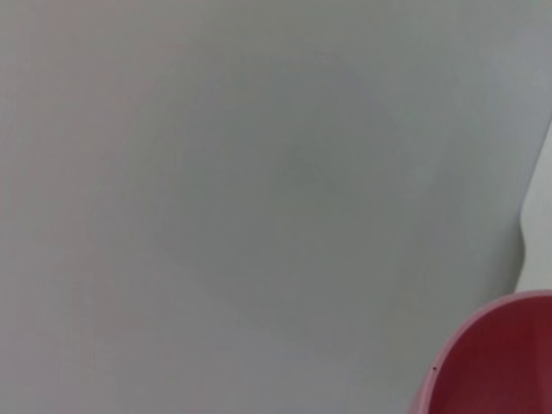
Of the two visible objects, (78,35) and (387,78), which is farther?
(387,78)

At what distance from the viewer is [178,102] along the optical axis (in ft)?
1.287

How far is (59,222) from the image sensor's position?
36.1 centimetres

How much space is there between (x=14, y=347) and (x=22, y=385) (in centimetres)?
2.6

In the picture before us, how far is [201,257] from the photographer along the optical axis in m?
0.392

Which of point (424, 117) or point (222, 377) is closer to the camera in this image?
point (222, 377)

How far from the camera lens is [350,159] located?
1.446 ft

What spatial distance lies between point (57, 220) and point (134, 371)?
11.8 centimetres

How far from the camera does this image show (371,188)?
17.61 inches

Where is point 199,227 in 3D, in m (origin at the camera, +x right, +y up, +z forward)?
(-0.053, -0.014, 0.393)

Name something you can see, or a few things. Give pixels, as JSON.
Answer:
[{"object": "pink bowl", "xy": [496, 363]}]

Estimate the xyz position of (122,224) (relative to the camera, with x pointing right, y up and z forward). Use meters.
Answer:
(-0.105, -0.011, 0.374)

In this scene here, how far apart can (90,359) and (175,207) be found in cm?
11.9

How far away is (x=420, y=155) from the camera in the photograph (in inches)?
18.41

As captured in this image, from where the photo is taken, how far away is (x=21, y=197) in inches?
13.94

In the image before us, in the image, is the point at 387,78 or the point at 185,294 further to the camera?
the point at 387,78

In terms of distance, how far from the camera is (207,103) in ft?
1.311

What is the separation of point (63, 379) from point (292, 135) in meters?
0.243
